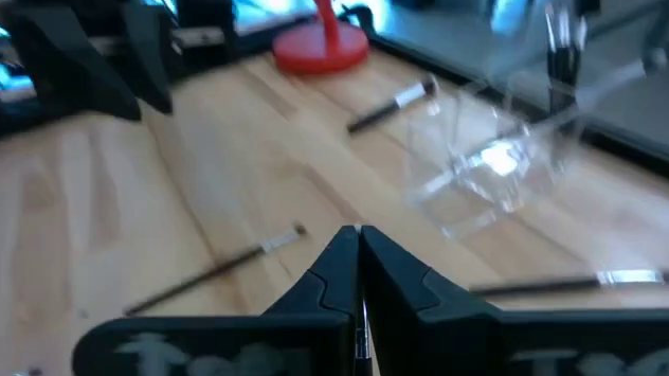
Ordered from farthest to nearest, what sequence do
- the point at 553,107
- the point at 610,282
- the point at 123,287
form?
the point at 553,107 → the point at 123,287 → the point at 610,282

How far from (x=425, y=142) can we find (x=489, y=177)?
0.07 metres

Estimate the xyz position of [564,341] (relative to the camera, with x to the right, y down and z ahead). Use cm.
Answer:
(2.4, 1.6, 3.5)

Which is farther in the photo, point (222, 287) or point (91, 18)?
point (222, 287)

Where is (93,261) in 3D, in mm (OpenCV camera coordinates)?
(-198, 60, 280)

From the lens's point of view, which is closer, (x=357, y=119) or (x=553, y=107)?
(x=553, y=107)

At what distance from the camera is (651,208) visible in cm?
27.3

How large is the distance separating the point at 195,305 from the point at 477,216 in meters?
0.23

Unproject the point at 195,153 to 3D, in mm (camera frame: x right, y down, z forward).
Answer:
(-154, -39, 379)

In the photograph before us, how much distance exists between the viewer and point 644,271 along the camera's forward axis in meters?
0.23

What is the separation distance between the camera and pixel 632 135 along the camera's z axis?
312 mm

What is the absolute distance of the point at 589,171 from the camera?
30.7 cm

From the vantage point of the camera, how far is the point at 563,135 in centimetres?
32.3

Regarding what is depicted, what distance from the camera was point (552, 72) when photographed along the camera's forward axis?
298mm

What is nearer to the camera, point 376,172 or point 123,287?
point 123,287

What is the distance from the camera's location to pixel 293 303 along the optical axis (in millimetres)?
61

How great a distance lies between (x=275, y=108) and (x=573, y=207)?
1.086 feet

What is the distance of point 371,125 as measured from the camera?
38.9 cm

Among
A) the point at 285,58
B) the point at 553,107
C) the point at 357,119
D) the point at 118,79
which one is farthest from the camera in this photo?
the point at 285,58

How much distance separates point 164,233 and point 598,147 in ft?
1.33

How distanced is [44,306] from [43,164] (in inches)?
8.33

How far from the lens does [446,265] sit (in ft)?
0.83

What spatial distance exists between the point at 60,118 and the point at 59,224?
22.4 centimetres
